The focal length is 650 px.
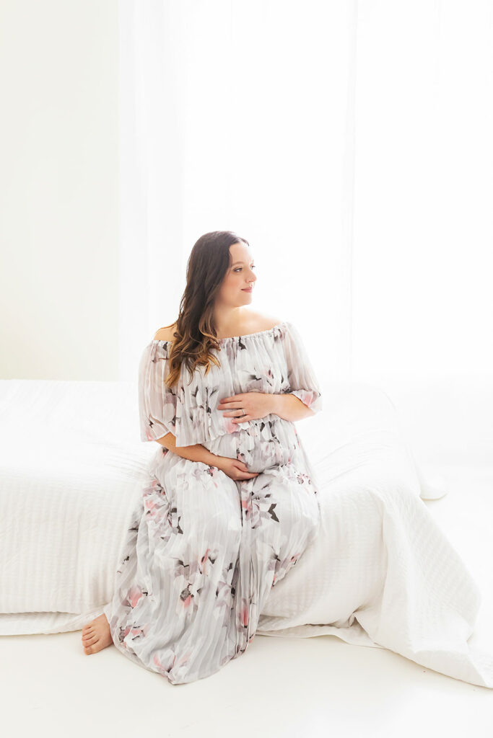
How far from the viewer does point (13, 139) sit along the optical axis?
373 centimetres

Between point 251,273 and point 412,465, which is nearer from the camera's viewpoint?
point 251,273

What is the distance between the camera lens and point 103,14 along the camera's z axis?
12.0ft

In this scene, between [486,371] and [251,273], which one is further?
[486,371]

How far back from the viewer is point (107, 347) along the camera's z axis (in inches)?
154

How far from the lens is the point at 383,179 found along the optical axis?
10.9 feet

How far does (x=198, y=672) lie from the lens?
1.55 meters

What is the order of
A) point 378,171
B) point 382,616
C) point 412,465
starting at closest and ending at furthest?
point 382,616
point 412,465
point 378,171

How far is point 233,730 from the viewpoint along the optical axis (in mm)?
1391

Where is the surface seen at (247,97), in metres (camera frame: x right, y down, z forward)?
(0.01, -1.45, 3.48)

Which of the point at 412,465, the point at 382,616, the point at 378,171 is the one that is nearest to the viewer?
the point at 382,616

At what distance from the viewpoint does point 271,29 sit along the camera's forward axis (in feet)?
11.1

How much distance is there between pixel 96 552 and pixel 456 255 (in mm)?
2368

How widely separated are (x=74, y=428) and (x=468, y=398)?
2.03 m

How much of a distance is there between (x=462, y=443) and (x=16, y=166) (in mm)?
2916

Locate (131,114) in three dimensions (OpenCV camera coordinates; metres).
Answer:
(-0.65, -1.43, 3.68)

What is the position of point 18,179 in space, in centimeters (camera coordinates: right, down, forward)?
(-131, -109, 376)

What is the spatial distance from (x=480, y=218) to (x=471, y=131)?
0.43 m

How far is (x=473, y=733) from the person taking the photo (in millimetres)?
1371

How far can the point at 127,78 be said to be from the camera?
3660 mm

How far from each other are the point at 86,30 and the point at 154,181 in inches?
36.1

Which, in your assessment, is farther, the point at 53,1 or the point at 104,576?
the point at 53,1

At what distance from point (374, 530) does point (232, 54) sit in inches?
109
